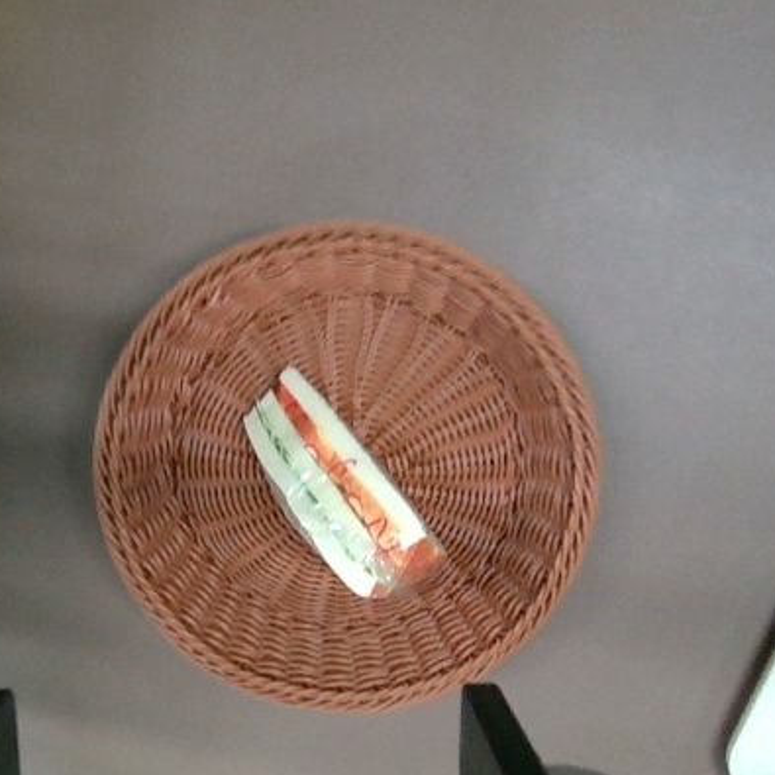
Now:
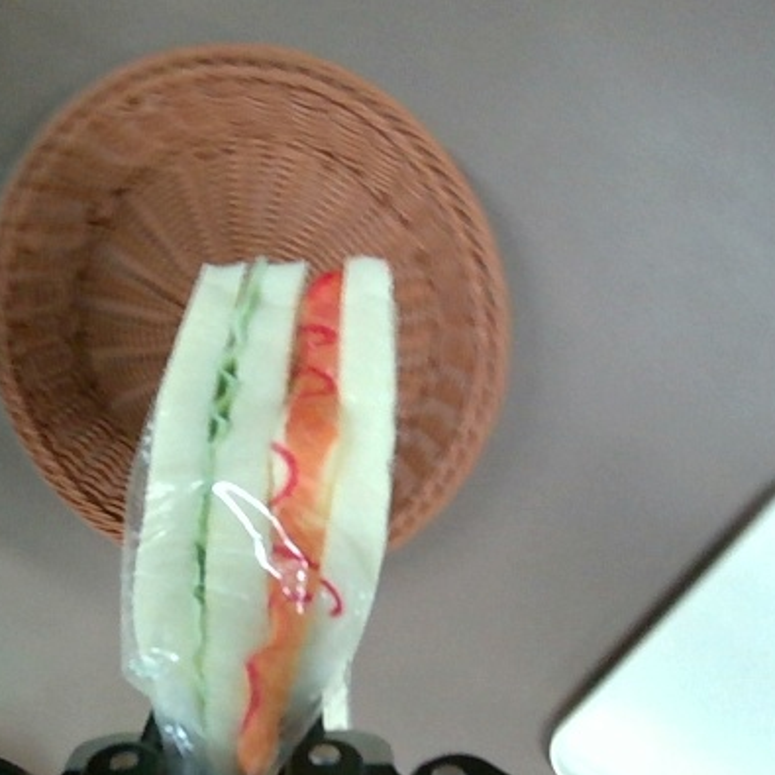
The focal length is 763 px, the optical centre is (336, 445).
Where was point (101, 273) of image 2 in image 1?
[192, 457]
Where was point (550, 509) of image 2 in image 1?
[659, 545]
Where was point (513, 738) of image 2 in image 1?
[688, 769]
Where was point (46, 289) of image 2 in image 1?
[150, 486]
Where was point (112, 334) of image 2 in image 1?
[215, 509]
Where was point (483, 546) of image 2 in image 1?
[608, 597]
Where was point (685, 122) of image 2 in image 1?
[677, 182]
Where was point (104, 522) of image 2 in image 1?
[261, 686]
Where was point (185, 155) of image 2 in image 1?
[246, 332]
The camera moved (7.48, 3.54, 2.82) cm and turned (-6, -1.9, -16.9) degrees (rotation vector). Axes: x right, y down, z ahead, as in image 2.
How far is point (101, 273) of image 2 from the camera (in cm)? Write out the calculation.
Same point in image 1: (192, 457)
Lens distortion: small
Without the rotation = (192, 457) rotated by (6, 1.9, 16.9) degrees = (231, 339)
Parallax in x = 231 - 101 = 130 px
Pixels from centre = 231 - 336 = -105 px
Depth = (focal length × move right - pixels from centre × move ahead) / parallax = (763 × 7.48 - (-105) × 2.82) / 130 = (5707.24 - (-296.1)) / 130 = 6003.34 / 130 = 46.2 cm
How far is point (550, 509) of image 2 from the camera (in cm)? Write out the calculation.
Same point in image 1: (659, 545)
Lens distortion: small
Without the rotation = (659, 545) rotated by (6, 1.9, 16.9) degrees = (652, 559)
Parallax in x = 652 - 550 = 102 px
Pixels from centre = 652 - 336 = 316 px
Depth = (focal length × move right - pixels from centre × move ahead) / parallax = (763 × 7.48 - 316 × 2.82) / 102 = (5707.24 - 891.12) / 102 = 4816.12 / 102 = 47.2 cm
